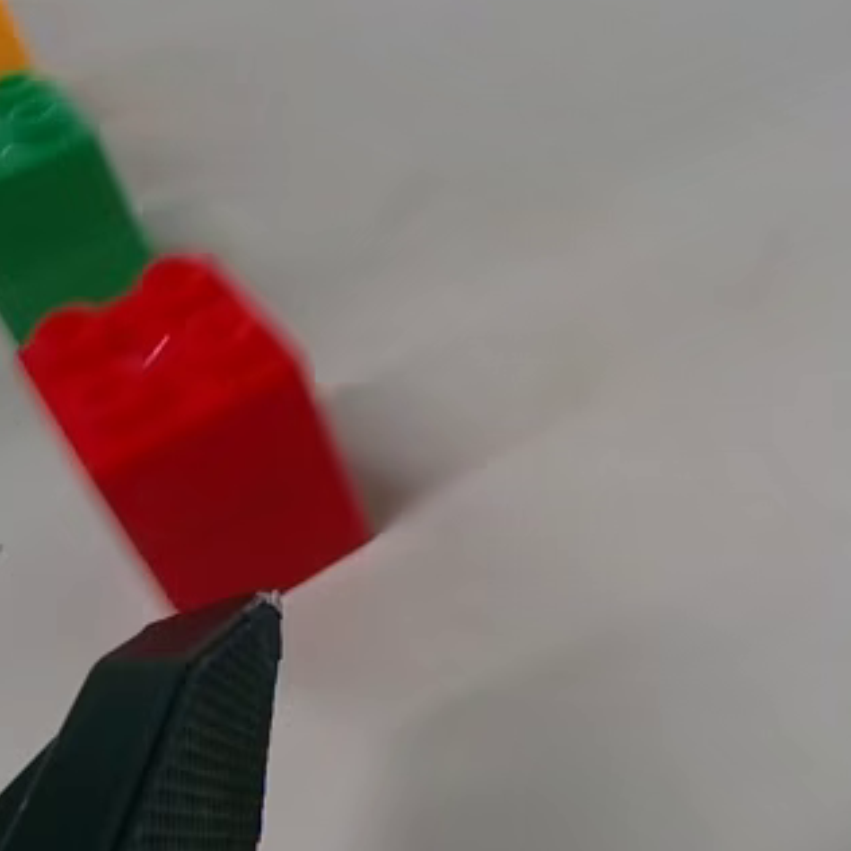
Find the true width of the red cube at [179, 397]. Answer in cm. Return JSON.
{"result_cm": 2.9}
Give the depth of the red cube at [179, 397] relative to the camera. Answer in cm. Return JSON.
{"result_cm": 13.1}
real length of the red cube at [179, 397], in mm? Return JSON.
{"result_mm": 45}
